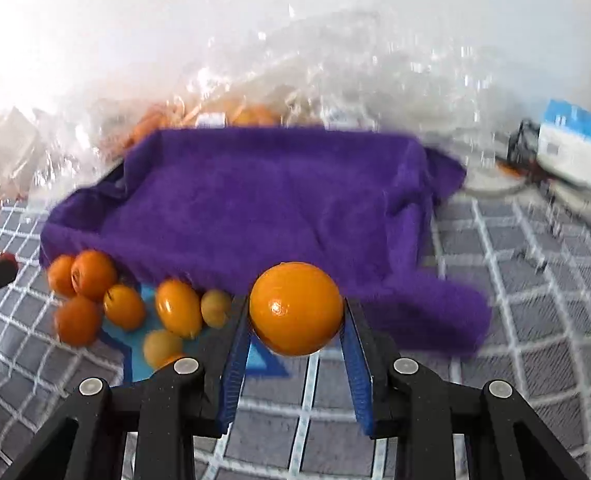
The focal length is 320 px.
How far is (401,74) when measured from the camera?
340 mm

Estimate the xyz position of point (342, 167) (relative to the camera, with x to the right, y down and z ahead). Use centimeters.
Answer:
(4.8, -7.4, 32.1)

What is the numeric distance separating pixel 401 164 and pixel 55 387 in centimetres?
34.7

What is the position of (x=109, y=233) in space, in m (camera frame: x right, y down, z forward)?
(-0.189, -0.005, 0.289)

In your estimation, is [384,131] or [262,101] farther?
[262,101]

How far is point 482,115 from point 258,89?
302 millimetres

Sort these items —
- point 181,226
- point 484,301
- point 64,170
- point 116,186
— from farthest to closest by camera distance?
point 64,170
point 116,186
point 181,226
point 484,301

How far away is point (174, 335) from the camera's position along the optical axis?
191 mm

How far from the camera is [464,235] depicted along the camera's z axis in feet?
0.774

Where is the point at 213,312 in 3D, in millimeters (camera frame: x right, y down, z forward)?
(-52, 46, 196)

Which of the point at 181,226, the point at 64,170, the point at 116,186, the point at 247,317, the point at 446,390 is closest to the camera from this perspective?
the point at 446,390

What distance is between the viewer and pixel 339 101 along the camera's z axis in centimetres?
35.0

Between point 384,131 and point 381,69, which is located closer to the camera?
point 384,131

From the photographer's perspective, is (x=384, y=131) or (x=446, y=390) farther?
(x=384, y=131)

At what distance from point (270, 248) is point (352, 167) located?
5.10 inches

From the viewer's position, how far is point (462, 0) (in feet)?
0.973

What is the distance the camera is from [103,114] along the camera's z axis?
40.2 cm

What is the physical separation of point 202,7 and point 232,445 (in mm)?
525

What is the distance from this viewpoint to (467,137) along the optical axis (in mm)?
332

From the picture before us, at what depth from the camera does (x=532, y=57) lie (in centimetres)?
31.5

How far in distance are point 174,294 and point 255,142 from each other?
21.6cm

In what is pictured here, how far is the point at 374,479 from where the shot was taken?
0.126m

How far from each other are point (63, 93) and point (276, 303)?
0.736m
